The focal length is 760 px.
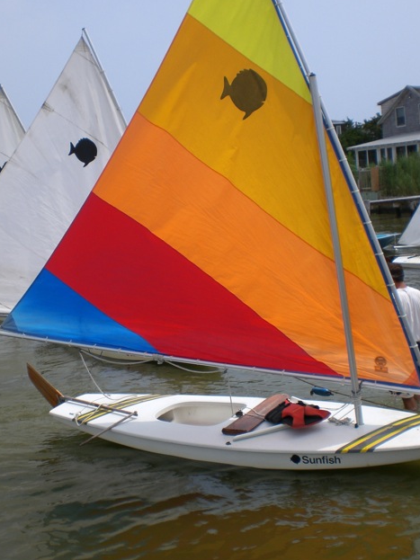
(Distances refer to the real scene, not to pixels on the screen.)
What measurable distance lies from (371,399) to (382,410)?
217cm

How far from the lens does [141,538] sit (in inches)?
262

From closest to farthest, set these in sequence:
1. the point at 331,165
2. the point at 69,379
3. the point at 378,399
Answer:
the point at 331,165 < the point at 378,399 < the point at 69,379

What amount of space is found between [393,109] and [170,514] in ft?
174

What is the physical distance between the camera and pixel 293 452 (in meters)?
7.18

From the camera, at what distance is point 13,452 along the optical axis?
902cm

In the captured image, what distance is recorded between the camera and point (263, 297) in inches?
291

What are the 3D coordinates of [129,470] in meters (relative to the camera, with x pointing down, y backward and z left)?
(2.02, -8.13, 0.86)

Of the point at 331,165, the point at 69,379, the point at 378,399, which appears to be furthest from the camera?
the point at 69,379

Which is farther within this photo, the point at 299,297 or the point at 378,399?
the point at 378,399

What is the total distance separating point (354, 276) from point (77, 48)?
8.09m

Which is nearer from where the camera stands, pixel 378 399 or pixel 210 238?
pixel 210 238

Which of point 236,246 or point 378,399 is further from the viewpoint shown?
point 378,399

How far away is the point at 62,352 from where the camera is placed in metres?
14.9

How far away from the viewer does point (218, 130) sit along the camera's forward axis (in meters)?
7.37

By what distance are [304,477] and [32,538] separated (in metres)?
2.59

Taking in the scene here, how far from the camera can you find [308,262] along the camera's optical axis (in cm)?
722

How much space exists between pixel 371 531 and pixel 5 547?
124 inches

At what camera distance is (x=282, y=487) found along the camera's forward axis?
24.1ft

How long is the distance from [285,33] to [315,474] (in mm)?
4219

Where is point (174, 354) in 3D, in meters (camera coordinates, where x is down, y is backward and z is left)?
(0.75, -7.73, 0.35)

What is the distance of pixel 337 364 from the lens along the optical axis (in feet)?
23.7

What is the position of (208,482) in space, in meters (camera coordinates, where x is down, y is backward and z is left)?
(2.03, -7.67, 0.02)
